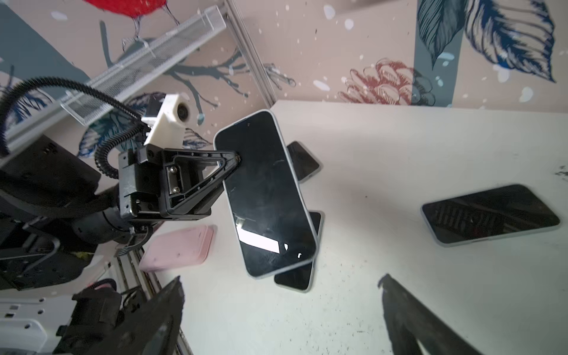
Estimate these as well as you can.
How far must you still advance to be level with the phone located at column 275, row 228?
(A) 8 centimeters (B) 14 centimeters
Answer: A
